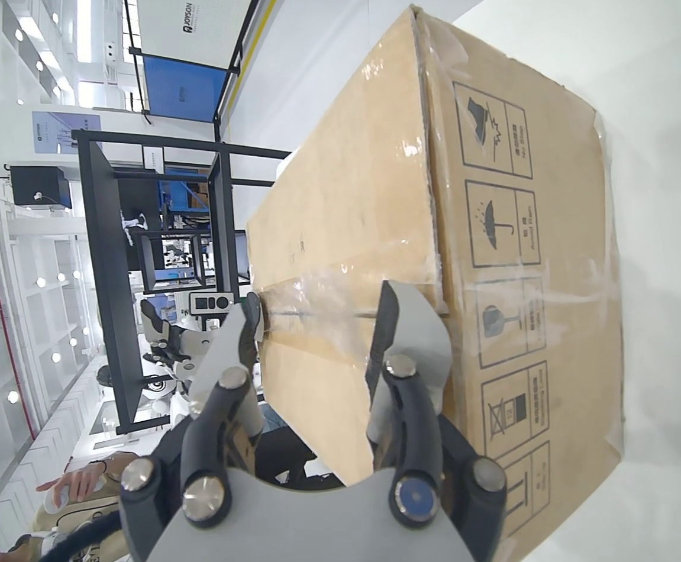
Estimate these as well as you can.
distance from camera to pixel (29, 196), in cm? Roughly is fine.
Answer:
238 centimeters
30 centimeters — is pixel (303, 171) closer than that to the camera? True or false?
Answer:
true
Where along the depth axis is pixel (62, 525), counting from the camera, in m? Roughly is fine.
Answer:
0.58 meters
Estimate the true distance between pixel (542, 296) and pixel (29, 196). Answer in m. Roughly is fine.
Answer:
3.87 meters
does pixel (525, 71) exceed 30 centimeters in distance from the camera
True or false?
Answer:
false
